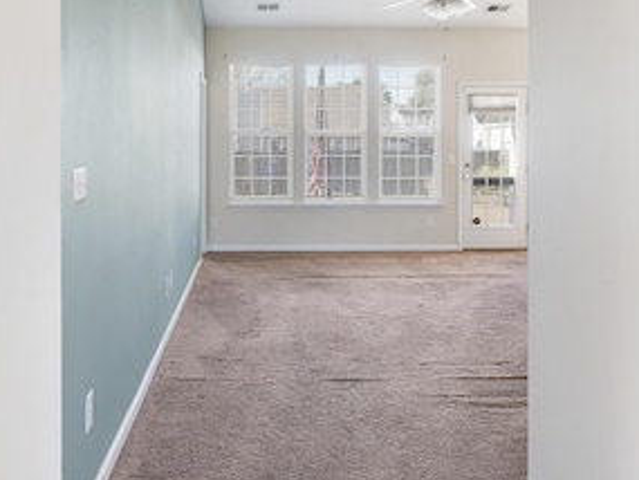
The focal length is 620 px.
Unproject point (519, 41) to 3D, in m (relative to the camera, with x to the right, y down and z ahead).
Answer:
(2.39, -2.43, 7.47)

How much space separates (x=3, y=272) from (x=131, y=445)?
1141 millimetres

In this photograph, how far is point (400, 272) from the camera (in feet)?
21.1

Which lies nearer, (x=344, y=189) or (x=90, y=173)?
(x=90, y=173)

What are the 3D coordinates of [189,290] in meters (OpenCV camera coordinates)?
(-1.13, 0.41, 5.37)

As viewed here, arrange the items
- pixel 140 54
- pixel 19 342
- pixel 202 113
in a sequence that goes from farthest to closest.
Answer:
pixel 202 113, pixel 140 54, pixel 19 342

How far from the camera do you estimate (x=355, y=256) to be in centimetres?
731

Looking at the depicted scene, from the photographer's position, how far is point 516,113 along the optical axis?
772 centimetres

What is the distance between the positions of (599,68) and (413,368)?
232 centimetres

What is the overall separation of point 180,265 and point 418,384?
2.15 m

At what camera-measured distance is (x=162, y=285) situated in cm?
378

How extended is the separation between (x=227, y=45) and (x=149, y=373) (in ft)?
16.1

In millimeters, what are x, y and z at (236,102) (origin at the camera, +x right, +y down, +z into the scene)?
(-1023, -1687, 7325)

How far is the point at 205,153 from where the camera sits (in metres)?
7.17

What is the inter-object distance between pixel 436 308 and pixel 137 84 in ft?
10.1

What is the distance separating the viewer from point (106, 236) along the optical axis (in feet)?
7.61

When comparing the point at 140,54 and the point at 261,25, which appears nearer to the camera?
the point at 140,54

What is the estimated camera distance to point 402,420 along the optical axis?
2987 millimetres

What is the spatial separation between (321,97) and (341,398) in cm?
490

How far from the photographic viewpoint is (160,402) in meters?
3.07

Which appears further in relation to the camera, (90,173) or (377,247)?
(377,247)

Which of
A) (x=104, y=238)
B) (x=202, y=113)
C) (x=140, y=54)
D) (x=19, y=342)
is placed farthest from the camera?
(x=202, y=113)

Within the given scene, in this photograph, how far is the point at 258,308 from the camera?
492cm
